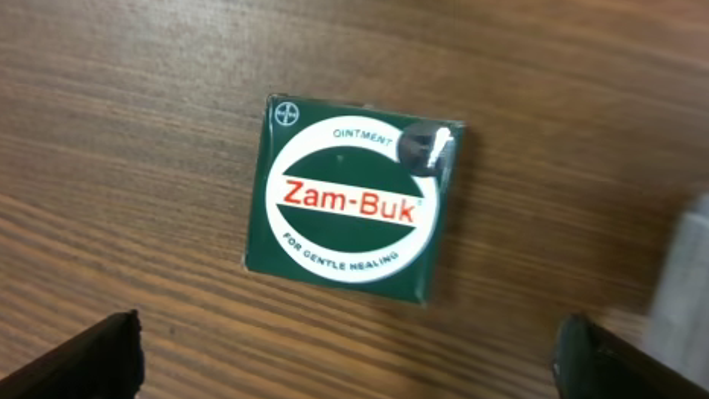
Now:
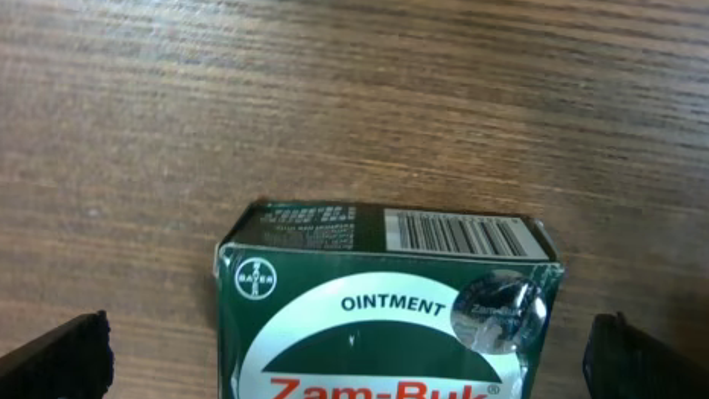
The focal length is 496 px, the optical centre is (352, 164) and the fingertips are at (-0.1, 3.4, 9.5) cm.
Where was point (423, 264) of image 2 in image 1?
[383, 113]
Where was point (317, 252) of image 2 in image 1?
[320, 97]
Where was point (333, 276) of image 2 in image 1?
[331, 115]
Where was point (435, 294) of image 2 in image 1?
[388, 133]
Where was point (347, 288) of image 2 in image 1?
[338, 123]
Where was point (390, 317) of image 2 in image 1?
[360, 144]
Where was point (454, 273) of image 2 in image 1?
[399, 120]
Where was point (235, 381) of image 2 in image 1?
[264, 176]
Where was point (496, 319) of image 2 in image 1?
[422, 152]
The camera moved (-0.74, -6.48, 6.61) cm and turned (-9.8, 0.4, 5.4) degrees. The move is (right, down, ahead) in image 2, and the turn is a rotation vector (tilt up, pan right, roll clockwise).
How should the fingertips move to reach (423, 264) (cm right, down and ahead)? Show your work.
In image 1: (383, 113)
Lens distortion: small
Corrected for the turn = (383, 113) rotated by (9.8, -0.4, -5.4) degrees = (371, 22)
Parallax in y = 22 − 264 = -242 px
Pixels from centre = 22 − 164 = -142 px
Depth = (focal length × move down − pixels from centre × move ahead) / parallax = (496 × (-6.48) − (-142) × 6.61) / (-242) = (-3214.08 − (-938.62)) / (-242) = -2275.46 / (-242) = 9.4 cm
Right of the camera = (x − centre x) × depth / focal length = (423 − 352) × 9.4 / 496 = 1.3 cm
Down from the camera = (y − centre y) × depth / focal length = (264 − 164) × 9.4 / 496 = 1.9 cm
From the fingertips = (right, down, depth) − fingertips = (1.3, 1.9, 9.4) − (-0.1, 3.4, 9.5) = (1.4, -1.5, -0.1) cm
Between the fingers? maybe
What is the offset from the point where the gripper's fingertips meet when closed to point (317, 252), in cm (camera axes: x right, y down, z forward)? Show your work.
In image 1: (320, 97)
Lens distortion: small
Corrected for the turn = (320, 97) rotated by (9.8, -0.4, -5.4) degrees = (305, 11)
Parallax in y = 11 − 252 = -241 px
Pixels from centre = 11 − 164 = -153 px
Depth = (focal length × move down − pixels from centre × move ahead) / parallax = (496 × (-6.48) − (-153) × 6.61) / (-241) = (-3214.08 − (-1011.33)) / (-241) = -2202.75 / (-241) = 9.1 cm
Right of the camera = (x − centre x) × depth / focal length = (317 − 352) × 9.1 / 496 = -0.6 cm
Down from the camera = (y − centre y) × depth / focal length = (252 − 164) × 9.1 / 496 = 1.6 cm
From the fingertips = (right, down, depth) − fingertips = (-0.6, 1.6, 9.1) − (-0.1, 3.4, 9.5) = (-0.5, -1.8, -0.4) cm
Between the fingers? maybe
